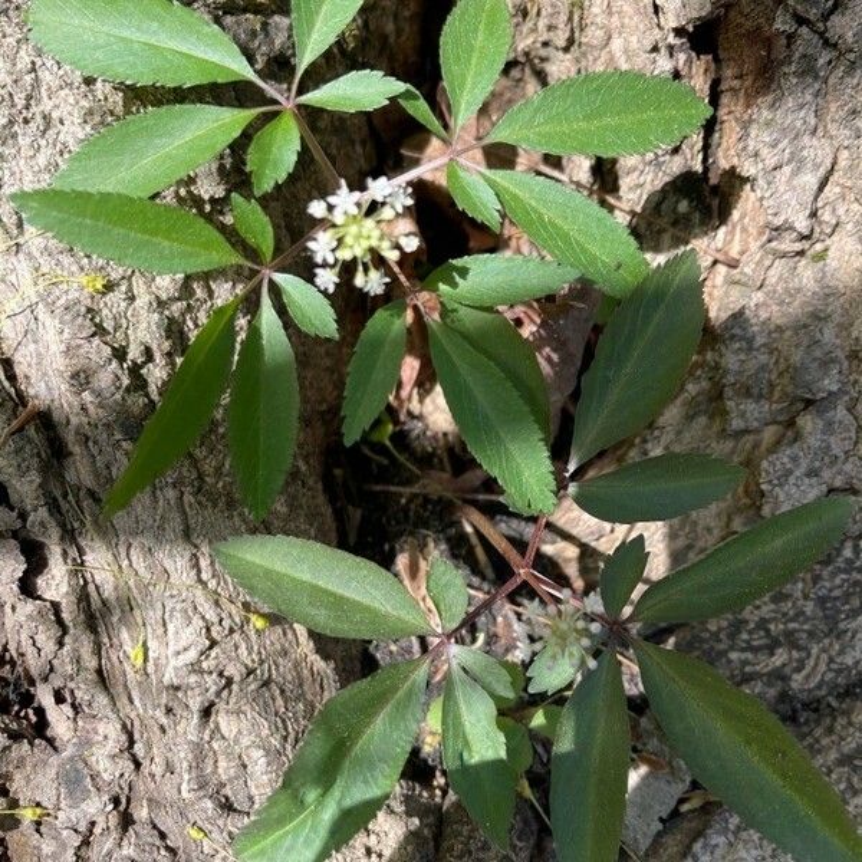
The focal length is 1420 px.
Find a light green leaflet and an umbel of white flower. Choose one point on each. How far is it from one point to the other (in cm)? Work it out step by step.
Light green leaflet: at (128, 229), depth ≈ 23.7 cm
Umbel of white flower: at (359, 234), depth ≈ 25.0 cm
Offset across the image ≈ 3.8 cm
Depth offset = 25.0 − 23.7 = 1.3 cm
Total distance = √(offset across the image² + depth offset²) = √(3.8² + 1.3²) = 4.0 cm
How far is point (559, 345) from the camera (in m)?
0.312
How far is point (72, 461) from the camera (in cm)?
26.0
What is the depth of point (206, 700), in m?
0.265
